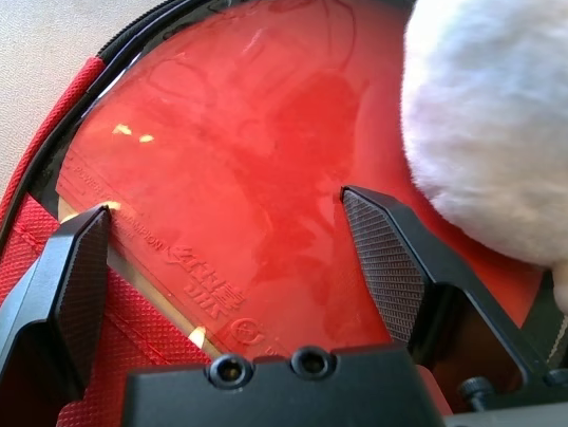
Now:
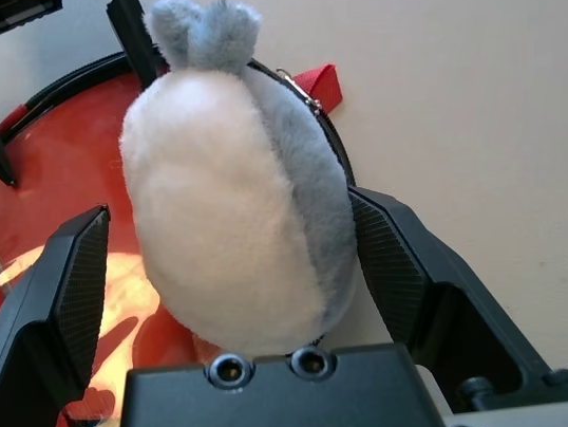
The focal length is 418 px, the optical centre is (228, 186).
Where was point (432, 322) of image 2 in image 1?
on the gripper
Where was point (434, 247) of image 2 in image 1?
on the gripper
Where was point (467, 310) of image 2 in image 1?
on the gripper
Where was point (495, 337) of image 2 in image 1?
on the gripper
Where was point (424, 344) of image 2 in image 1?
on the gripper
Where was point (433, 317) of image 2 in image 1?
on the gripper
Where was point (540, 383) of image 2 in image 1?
on the gripper
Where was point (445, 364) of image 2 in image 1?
on the gripper
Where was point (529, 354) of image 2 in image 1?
on the gripper
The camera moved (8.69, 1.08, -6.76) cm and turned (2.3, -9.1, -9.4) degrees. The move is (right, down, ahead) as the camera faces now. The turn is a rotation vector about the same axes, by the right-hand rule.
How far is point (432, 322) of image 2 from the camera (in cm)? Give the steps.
In image 1: it moves with the camera, so can't triangulate
Estimated depth ≈ 8.3 cm
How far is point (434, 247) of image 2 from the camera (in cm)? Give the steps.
In image 1: it moves with the camera, so can't triangulate
Estimated depth ≈ 8.6 cm
